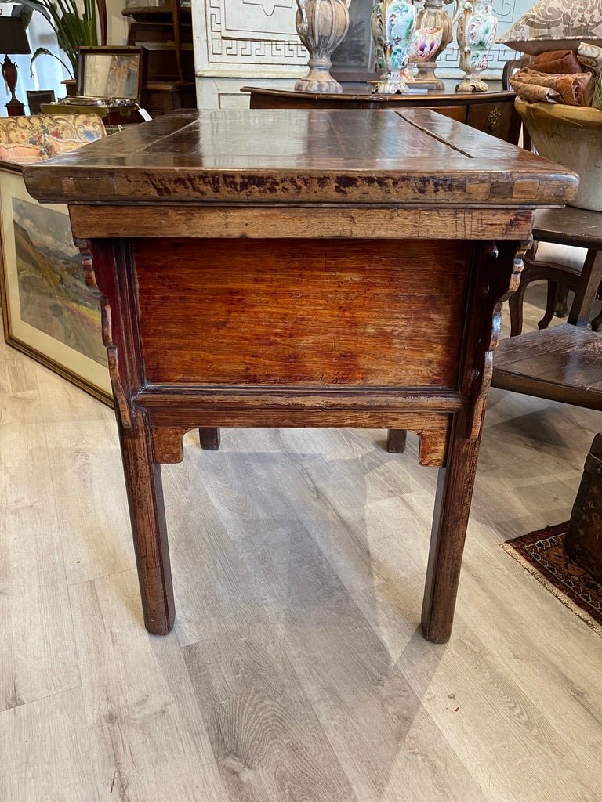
Question: Check whether the width of the side panel of table near (302, 363) is under 1.2 metres. Reply YES or NO.
Answer: YES.

Question: Say which is more distant from the camera: the table top near (301, 161) or the table leg near (467, 435). Reply in plain English.
Answer: The table leg is farther.

